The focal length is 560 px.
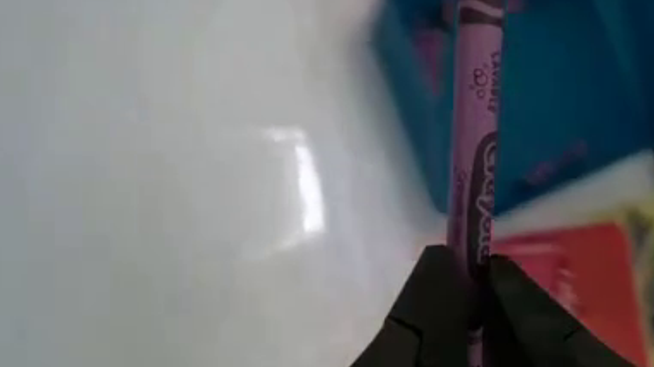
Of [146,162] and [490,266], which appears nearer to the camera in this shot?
[490,266]

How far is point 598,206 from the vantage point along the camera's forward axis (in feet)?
1.54

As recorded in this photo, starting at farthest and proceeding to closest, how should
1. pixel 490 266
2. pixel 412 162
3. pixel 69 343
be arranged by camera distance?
pixel 412 162 → pixel 69 343 → pixel 490 266

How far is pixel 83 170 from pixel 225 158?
87 mm

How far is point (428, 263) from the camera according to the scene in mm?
97

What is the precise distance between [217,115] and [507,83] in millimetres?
251

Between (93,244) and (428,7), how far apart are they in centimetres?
29.1

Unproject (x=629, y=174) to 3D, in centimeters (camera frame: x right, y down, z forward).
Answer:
(28.5, -0.9, 49.1)

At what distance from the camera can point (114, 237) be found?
37.3 centimetres

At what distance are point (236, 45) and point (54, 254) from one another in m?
0.18

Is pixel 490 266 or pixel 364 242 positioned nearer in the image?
pixel 490 266

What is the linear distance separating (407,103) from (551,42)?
18.0 centimetres

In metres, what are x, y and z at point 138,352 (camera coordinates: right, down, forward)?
(-0.113, 0.103, 0.361)

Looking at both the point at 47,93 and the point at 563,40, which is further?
the point at 563,40

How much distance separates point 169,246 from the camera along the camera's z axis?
0.38 m

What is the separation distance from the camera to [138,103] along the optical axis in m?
0.40

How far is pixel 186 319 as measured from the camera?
0.37m

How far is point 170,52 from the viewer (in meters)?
0.41

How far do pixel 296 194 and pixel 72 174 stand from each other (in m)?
0.14

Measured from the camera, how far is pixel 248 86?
420 mm

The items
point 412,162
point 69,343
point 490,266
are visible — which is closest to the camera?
point 490,266

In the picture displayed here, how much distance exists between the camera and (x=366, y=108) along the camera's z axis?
1.451 feet

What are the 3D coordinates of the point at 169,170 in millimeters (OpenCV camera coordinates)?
(-102, -8, 392)
